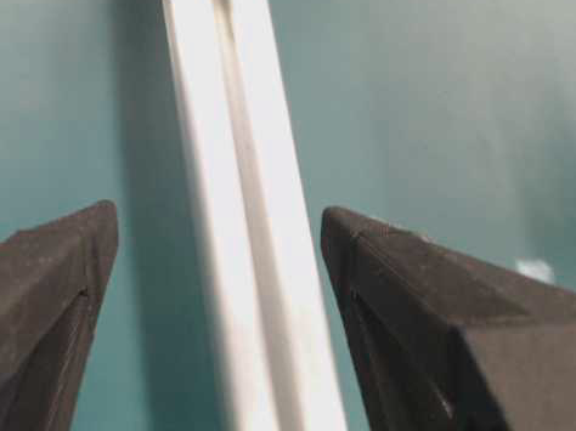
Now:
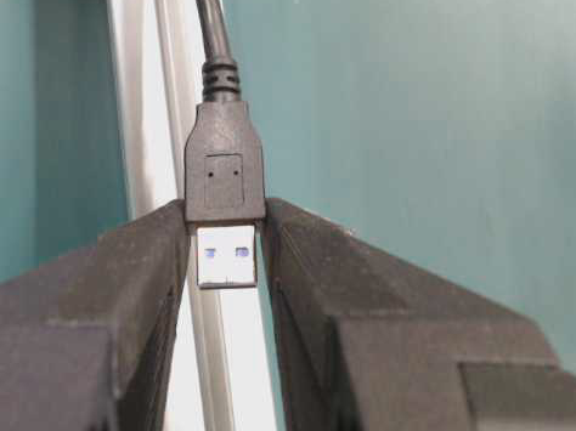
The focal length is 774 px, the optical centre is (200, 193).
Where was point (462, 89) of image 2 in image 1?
[450, 35]
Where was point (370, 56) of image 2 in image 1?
[371, 12]
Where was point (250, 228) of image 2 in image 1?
moved
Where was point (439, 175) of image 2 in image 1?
[438, 101]
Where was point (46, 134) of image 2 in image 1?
[110, 75]
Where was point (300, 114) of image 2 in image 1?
[317, 57]
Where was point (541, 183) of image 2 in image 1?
[526, 106]
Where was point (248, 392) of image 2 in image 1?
[289, 243]
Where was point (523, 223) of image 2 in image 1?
[514, 137]
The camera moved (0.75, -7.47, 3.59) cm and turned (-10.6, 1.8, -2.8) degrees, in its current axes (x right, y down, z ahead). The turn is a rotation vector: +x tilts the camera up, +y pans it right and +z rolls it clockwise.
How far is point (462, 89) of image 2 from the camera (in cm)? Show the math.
Same point in image 1: (450, 35)
Lens distortion: small
Corrected for the turn = (450, 35) rotated by (10.6, -1.8, 2.8) degrees = (448, -107)
Parallax in y = -107 - 89 = -196 px
Pixels from centre = -107 - 193 = -300 px
Depth = (focal length * move down - pixels from centre * move ahead) / parallax = (774 * (-7.47) - (-300) * 3.59) / (-196) = (-5781.78 - (-1077)) / (-196) = -4704.78 / (-196) = 24.0 cm
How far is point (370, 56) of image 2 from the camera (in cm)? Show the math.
Same point in image 1: (371, 12)
Lens distortion: small
Corrected for the turn = (371, 12) rotated by (10.6, -1.8, 2.8) degrees = (368, -137)
Parallax in y = -137 - 56 = -193 px
Pixels from centre = -137 - 193 = -330 px
Depth = (focal length * move down - pixels from centre * move ahead) / parallax = (774 * (-7.47) - (-330) * 3.59) / (-193) = (-5781.78 - (-1184.7)) / (-193) = -4597.08 / (-193) = 23.8 cm
